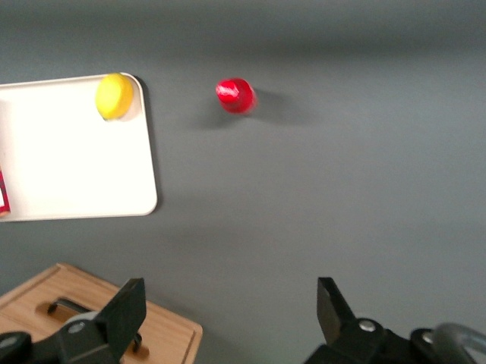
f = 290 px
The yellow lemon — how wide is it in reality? It's about 5.8 cm across.
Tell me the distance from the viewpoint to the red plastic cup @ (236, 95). Its depth is about 35.1 cm.
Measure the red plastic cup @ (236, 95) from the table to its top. It's 18.1 cm tall.
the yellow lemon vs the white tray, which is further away My answer is the white tray.
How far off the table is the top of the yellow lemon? It reaches 4.9 cm.
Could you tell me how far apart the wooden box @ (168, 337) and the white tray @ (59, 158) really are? approx 40.3 cm
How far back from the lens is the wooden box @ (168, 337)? Looks like 54.9 cm.
